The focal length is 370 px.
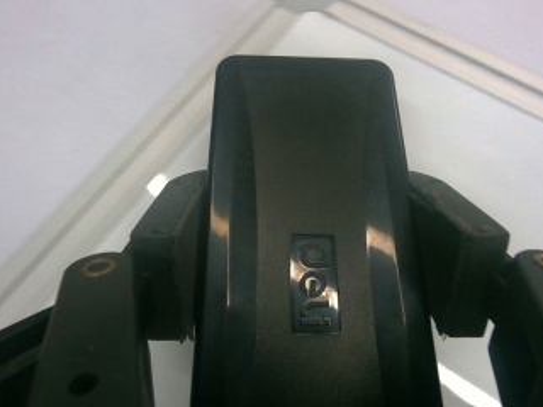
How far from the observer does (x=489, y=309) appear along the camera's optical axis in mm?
70

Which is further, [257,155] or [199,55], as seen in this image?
[199,55]

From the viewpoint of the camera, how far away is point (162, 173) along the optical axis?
0.126 meters

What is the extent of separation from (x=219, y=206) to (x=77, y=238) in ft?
0.217

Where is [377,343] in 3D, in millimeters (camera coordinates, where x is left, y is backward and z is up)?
(-20, -70, -27)

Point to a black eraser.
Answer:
[307,236]

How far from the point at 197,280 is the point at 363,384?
0.125 ft

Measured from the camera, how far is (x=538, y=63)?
154mm

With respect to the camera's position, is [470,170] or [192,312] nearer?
[192,312]

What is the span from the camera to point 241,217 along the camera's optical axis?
0.079m

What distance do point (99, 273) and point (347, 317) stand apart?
46 mm

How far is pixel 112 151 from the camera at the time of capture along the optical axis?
0.134 m

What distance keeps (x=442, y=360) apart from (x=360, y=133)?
7.0 cm

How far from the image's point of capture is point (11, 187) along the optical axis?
0.419ft

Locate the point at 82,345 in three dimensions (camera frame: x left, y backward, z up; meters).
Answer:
(0.026, -0.050, -0.019)

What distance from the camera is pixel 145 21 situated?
0.161 m

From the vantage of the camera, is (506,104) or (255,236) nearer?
(255,236)

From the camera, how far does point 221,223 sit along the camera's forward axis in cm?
7.9
